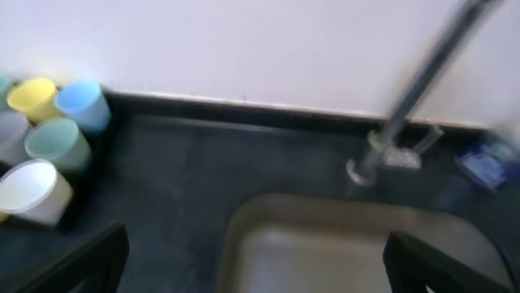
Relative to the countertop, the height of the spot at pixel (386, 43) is 19.0 centimeters.
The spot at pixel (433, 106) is 7.8 centimeters above the countertop.
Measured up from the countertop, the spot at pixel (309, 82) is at 11.0 centimeters.
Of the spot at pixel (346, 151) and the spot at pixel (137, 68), the spot at pixel (137, 68) is higher.
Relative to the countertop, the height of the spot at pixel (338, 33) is 20.0 centimeters.
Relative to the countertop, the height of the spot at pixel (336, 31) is 20.3 centimeters.
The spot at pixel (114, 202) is 0.0 centimeters above the countertop.
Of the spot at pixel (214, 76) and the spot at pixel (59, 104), the spot at pixel (214, 76) is higher.
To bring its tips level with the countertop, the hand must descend 32.1 centimeters.
